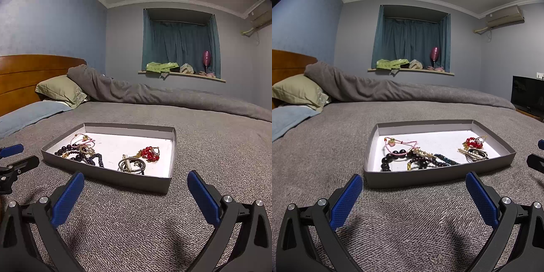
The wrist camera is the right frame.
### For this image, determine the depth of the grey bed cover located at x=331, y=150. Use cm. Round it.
Roughly 26 centimetres

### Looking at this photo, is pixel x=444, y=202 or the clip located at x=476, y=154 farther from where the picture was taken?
The clip located at x=476, y=154

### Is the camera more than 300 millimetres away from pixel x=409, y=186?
No

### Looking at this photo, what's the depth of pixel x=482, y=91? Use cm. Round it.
Roughly 234 centimetres

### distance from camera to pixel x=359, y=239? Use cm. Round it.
Roughly 9 centimetres

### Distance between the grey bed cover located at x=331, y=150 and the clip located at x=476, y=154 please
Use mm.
Roughly 330 millimetres

